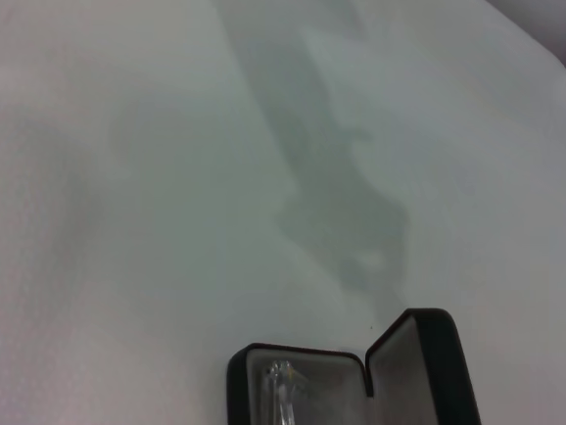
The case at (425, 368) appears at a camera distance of 0.22 meters.
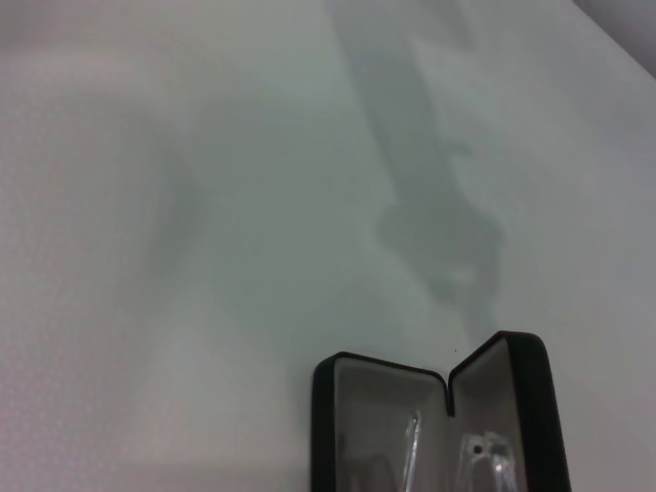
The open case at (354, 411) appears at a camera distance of 0.26 meters.
